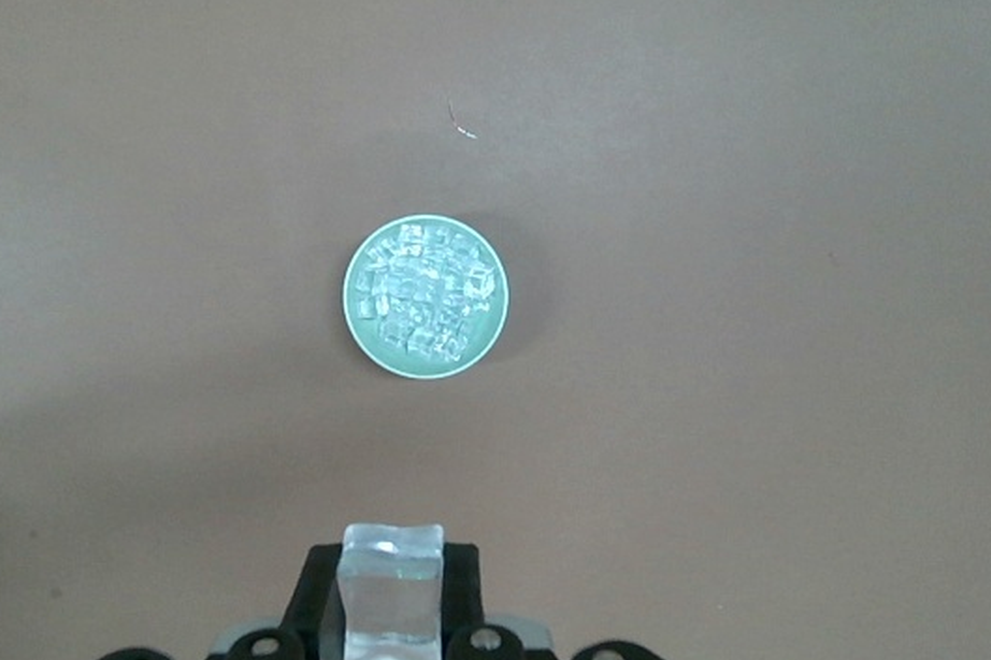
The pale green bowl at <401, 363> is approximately 5.3 inches in width.
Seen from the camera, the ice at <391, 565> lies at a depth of 5.8 inches.
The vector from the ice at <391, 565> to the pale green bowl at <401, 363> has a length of 17.9 inches.
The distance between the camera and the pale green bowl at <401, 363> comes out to 23.7 inches.
